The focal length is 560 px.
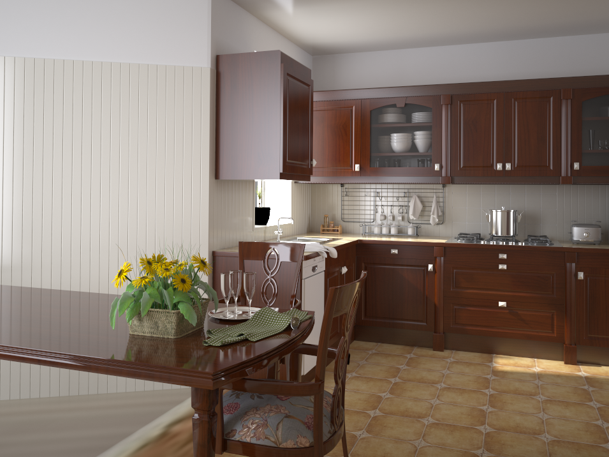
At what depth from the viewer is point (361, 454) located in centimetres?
263

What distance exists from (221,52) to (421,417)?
245 centimetres

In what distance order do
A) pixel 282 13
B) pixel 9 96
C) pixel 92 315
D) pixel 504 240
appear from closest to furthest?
pixel 92 315 → pixel 9 96 → pixel 282 13 → pixel 504 240

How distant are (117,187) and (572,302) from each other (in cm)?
313

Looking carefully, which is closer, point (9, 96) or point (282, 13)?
point (9, 96)

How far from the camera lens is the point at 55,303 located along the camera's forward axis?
2160mm

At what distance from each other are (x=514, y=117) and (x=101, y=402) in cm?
337

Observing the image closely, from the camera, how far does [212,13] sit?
3.40m

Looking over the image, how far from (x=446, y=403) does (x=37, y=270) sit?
2.45 m

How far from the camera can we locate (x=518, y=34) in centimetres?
435

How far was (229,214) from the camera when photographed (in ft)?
12.2

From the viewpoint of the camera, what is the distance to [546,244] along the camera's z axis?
4088 mm

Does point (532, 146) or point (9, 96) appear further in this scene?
point (532, 146)

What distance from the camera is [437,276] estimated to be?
4272 mm

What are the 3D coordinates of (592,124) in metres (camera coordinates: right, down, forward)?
(2.06, -0.74, 3.97)

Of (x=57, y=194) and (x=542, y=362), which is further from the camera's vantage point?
(x=542, y=362)

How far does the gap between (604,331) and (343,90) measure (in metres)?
2.63

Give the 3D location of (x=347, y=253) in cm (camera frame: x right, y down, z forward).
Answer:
(32, 18, 426)

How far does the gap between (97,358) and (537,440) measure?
2.21m

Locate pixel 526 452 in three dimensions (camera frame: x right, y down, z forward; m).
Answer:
(1.02, 1.02, 2.66)

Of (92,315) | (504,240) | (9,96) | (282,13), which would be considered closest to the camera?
(92,315)

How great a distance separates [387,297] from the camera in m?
4.44

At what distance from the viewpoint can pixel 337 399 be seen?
5.37 feet
